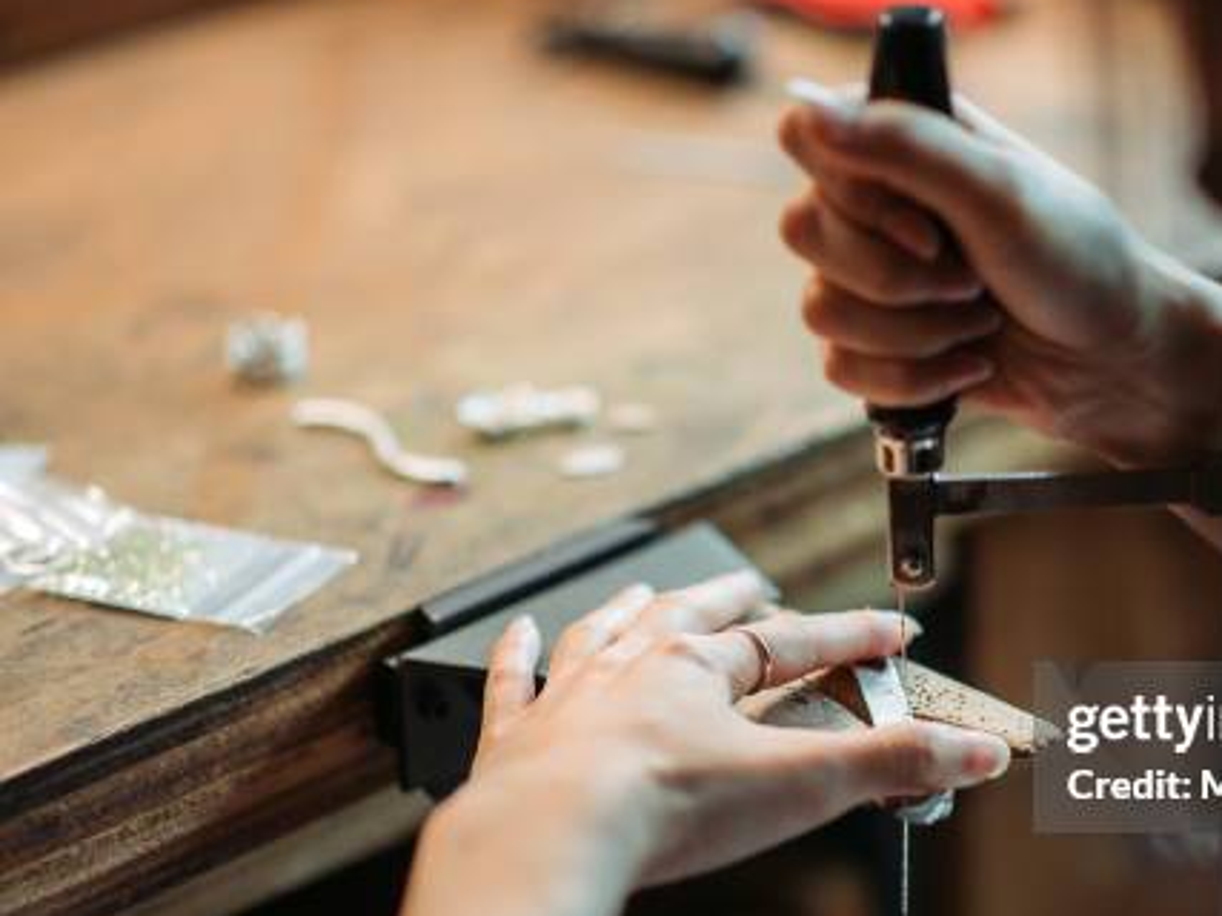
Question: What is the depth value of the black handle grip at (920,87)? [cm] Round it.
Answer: I'd say 74 cm.

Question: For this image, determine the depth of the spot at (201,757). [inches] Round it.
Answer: 32 in, roughly.

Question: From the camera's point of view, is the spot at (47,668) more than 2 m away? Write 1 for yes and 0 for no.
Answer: 0

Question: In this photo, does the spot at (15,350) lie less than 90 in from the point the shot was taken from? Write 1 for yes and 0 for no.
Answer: 1

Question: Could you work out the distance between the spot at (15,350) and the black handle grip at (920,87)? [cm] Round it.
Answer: Around 43 cm, point to point.

